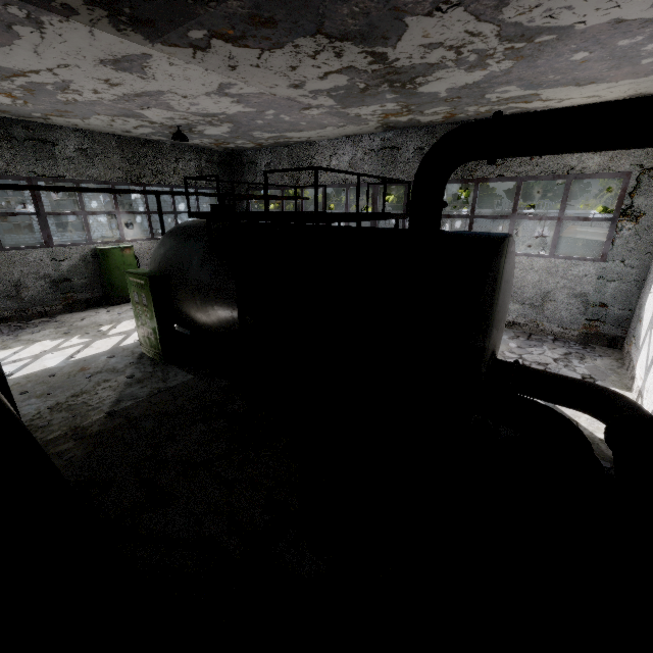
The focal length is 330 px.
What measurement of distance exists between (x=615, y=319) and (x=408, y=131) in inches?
371

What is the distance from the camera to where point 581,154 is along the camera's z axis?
9.52 m

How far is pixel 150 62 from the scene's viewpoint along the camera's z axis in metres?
6.73

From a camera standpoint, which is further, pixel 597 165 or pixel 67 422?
pixel 597 165

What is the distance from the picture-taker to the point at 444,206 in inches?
230

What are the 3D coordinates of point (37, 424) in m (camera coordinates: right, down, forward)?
(-5.79, 1.97, 6.54)

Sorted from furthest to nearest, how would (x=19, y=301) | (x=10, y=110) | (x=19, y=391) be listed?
(x=19, y=301) → (x=10, y=110) → (x=19, y=391)

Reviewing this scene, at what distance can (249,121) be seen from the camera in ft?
37.4

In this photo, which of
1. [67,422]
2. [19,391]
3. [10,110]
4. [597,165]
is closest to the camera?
[67,422]

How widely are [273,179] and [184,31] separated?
37.3 ft

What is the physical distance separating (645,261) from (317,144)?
41.1 ft

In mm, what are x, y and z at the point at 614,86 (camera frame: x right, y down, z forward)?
(6945, -5790, 7867)

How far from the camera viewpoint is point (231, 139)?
565 inches

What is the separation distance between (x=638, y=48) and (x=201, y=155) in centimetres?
1644

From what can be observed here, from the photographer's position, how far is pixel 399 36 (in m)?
5.63

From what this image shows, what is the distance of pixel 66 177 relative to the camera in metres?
12.5

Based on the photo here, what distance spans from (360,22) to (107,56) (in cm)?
506

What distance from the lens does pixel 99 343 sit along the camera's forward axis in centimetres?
1044

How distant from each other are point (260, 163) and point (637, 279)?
16073 millimetres

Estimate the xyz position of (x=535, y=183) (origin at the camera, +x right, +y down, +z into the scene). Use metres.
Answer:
(24.22, -16.64, 37.91)

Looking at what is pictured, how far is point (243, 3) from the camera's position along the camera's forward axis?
15.6ft

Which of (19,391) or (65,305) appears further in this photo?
(65,305)

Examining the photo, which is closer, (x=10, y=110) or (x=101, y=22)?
(x=101, y=22)
